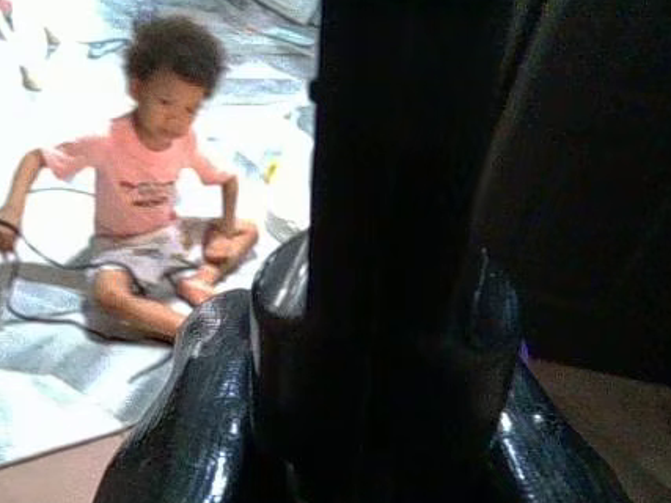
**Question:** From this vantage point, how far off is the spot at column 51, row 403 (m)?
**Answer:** about 1.057 m

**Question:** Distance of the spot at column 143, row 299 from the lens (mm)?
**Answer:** about 1245 mm

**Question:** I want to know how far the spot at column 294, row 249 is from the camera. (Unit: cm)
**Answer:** about 6.3 cm

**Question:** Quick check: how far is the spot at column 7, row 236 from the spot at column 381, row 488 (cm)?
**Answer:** about 127.6 cm

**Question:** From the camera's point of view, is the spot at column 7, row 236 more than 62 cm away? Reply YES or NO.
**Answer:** YES

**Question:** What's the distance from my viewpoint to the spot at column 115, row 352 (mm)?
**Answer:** about 1186 mm

